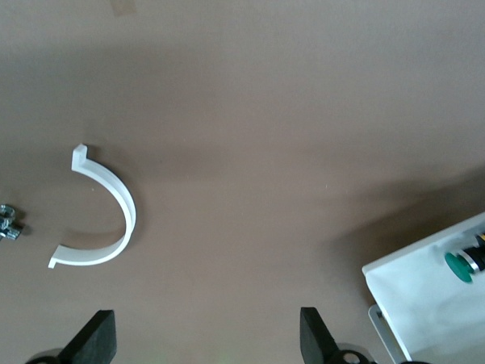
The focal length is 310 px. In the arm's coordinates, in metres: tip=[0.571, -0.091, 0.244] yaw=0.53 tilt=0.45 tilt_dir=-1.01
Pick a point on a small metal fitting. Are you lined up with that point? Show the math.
Small metal fitting: at (2, 224)
Going straight down, the gripper lands at: (215, 143)
Gap right in the image ≈ -0.289 m
Gap up in the image ≈ -0.098 m
Image right, in the arm's axes = (cos(yaw), sin(yaw)) = (cos(0.53), sin(0.53)) = (0.863, 0.506)
Image up, in the arm's axes = (-sin(yaw), cos(yaw)) = (-0.506, 0.863)
Move = gap right * image right + gap up * image up = -0.289 * (0.863, 0.506) + (-0.098) * (-0.506, 0.863) = (-0.200, -0.231) m
Target = tip + move = (0.571, -0.091) + (-0.200, -0.231) = (0.371, -0.322) m
Distance to move = sqrt((-0.200)^2 + (-0.231)^2) = 0.306 m
Lined up (within 0.02 m)? 0.306 >= 0.02, so no
